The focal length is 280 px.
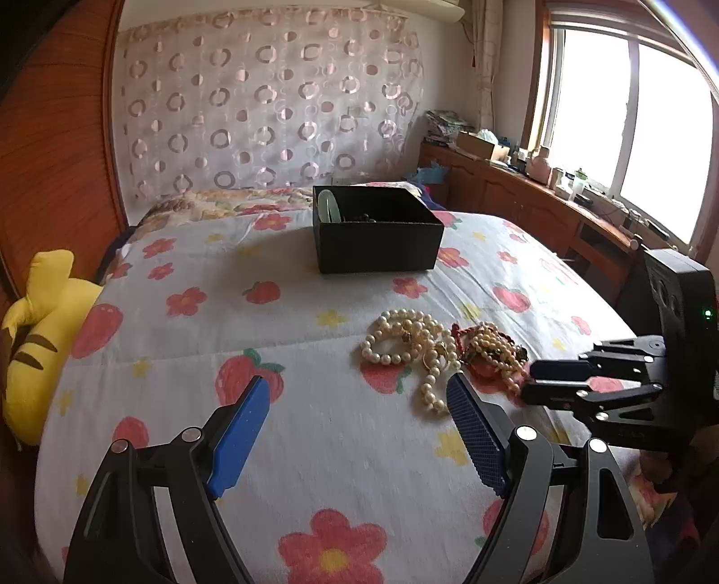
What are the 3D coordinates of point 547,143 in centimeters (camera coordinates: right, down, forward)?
(139.7, -120.1, 143.0)

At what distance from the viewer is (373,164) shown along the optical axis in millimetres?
2011

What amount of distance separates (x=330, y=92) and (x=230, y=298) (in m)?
2.017

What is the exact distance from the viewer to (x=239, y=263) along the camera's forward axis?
283mm

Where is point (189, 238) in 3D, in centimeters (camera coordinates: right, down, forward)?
(-23.7, -9.4, 32.5)

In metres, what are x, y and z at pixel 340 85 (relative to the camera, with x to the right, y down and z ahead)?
(-0.133, -1.597, 1.528)

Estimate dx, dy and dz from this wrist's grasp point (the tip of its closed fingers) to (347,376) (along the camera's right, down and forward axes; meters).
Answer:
(-0.008, 0.014, 0.057)

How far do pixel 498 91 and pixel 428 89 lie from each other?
0.579 m

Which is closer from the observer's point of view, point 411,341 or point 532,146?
point 411,341

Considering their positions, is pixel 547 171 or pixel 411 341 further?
pixel 547 171

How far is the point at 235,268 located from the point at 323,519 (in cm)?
25.0

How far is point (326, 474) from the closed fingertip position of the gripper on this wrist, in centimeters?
6.2

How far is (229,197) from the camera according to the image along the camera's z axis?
3.775 ft

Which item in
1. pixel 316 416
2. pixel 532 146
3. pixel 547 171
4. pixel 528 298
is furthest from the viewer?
pixel 532 146

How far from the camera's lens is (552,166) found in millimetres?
1256

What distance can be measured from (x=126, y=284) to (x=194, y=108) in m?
1.896

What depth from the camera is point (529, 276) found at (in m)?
0.327

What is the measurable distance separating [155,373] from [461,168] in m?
2.034

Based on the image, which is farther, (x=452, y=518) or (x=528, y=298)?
(x=528, y=298)

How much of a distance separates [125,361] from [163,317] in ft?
0.191

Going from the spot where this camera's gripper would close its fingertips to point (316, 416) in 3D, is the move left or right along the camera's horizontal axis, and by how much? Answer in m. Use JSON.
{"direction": "left", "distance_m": 0.027}

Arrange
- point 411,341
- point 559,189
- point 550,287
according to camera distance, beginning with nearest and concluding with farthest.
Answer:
1. point 411,341
2. point 550,287
3. point 559,189

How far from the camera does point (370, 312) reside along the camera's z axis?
24.2 cm

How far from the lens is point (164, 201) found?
1.018 meters

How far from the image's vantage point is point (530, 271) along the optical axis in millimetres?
338

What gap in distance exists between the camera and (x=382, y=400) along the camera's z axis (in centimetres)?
17.5

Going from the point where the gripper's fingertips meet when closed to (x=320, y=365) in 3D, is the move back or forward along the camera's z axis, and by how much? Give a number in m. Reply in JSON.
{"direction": "forward", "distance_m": 0.062}
